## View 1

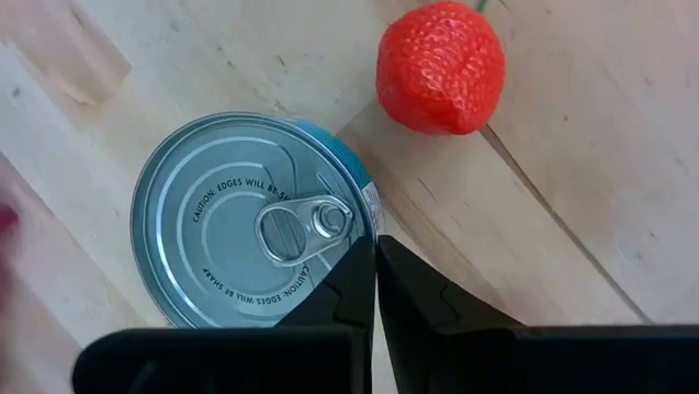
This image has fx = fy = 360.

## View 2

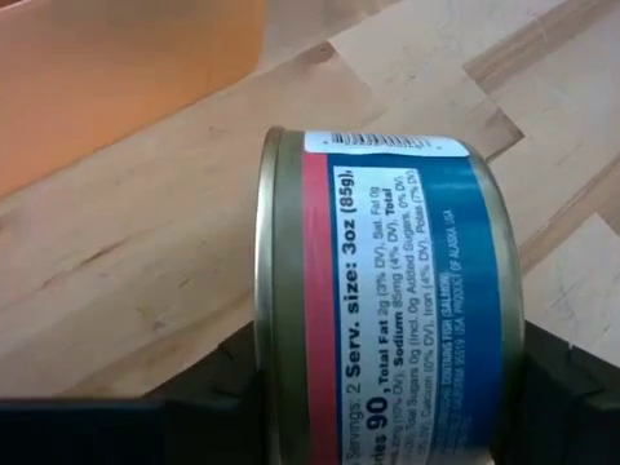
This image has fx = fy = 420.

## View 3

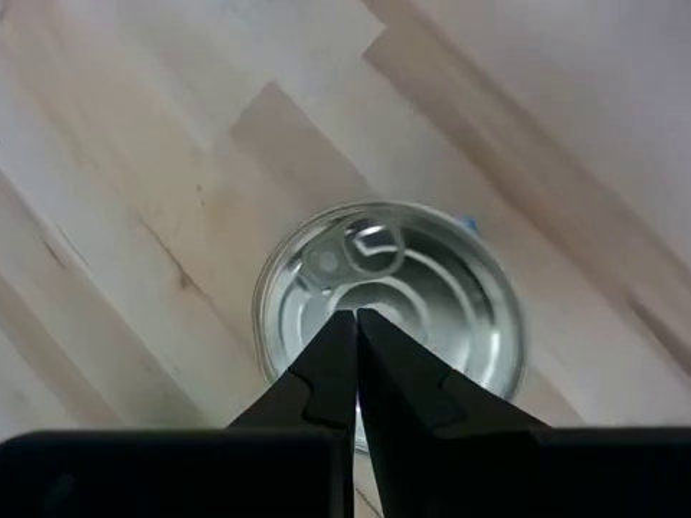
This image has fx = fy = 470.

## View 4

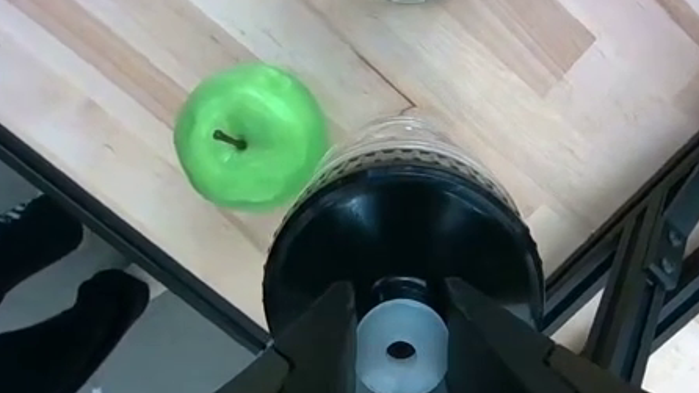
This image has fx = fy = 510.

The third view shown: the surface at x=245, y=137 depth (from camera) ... 192 mm
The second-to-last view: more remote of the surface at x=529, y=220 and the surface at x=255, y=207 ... the surface at x=255, y=207
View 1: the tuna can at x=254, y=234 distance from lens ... 114 mm
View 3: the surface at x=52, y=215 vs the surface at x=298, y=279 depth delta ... 73 mm
